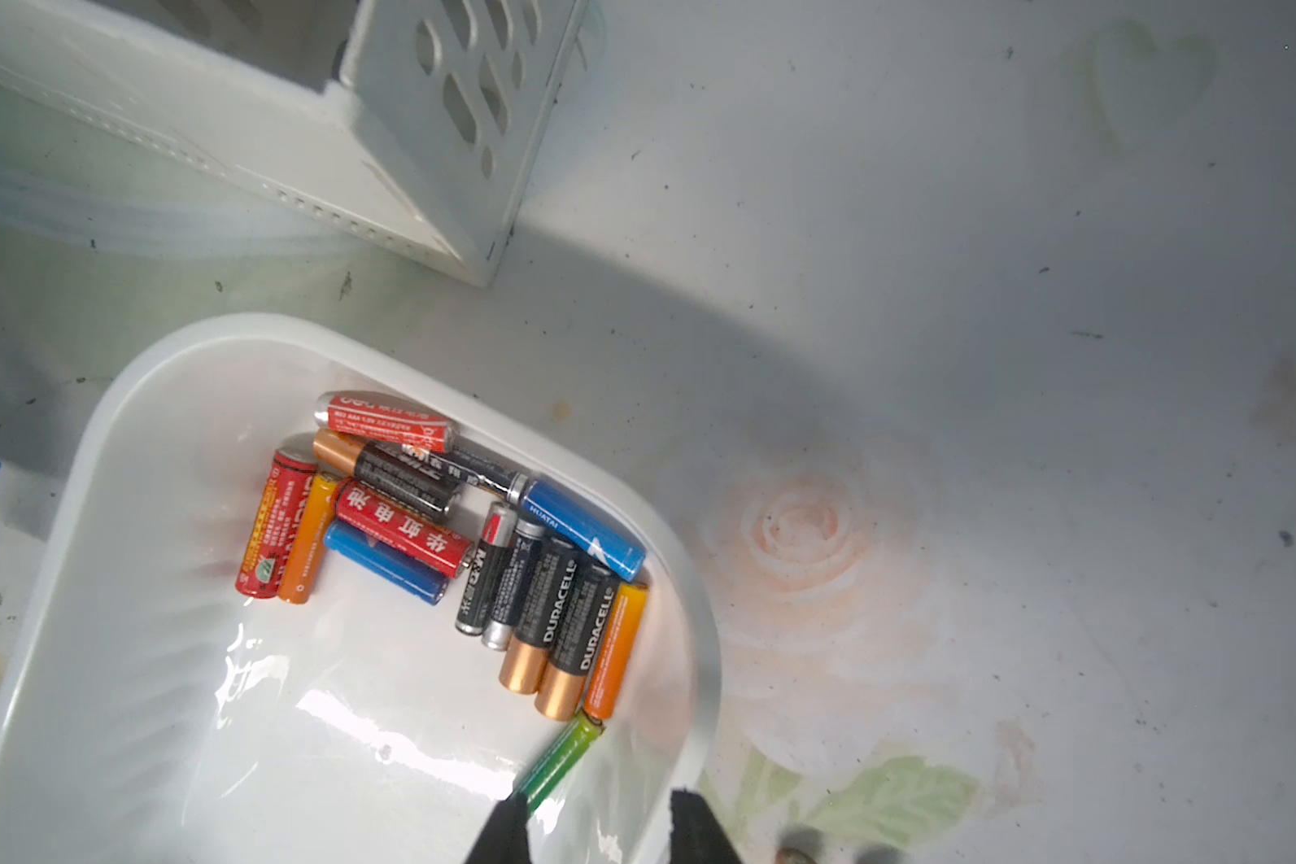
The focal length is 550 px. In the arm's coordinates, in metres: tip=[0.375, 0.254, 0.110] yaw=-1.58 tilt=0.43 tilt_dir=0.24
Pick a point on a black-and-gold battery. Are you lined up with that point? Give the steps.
Black-and-gold battery: at (586, 618)
Spot straight below the gripper: (614, 652)
Error right in the image ≈ -0.008 m
Error up in the image ≈ 0.011 m
Image right, in the arm's axes = (cos(yaw), sin(yaw)) = (cos(-1.58), sin(-1.58)) = (-0.009, -1.000)
Image up, in the arm's axes = (-sin(yaw), cos(yaw)) = (1.000, -0.009)
Move = error right × image right + error up × image up = -0.008 × (-0.009, -1.000) + 0.011 × (1.000, -0.009) = (0.011, 0.008) m
Goal = tip + move = (0.375, 0.254) + (0.011, 0.008) = (0.386, 0.262) m
Length of the move = √(0.011² + 0.008²) = 0.014 m
Lined up (within 0.02 m)? 0.014 < 0.02, so yes
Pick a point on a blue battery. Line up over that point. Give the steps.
Blue battery: at (347, 540)
Spot straight below the gripper: (614, 652)
Error right in the image ≈ -0.090 m
Error up in the image ≈ 0.032 m
Image right, in the arm's axes = (cos(yaw), sin(yaw)) = (cos(-1.58), sin(-1.58)) = (-0.009, -1.000)
Image up, in the arm's axes = (-sin(yaw), cos(yaw)) = (1.000, -0.009)
Move = error right × image right + error up × image up = -0.090 × (-0.009, -1.000) + 0.032 × (1.000, -0.009) = (0.033, 0.090) m
Goal = tip + move = (0.375, 0.254) + (0.033, 0.090) = (0.408, 0.344) m
Length of the move = √(0.033² + 0.090²) = 0.096 m
Lined up before the move (within 0.02 m)? 0.096 ≥ 0.02, so no
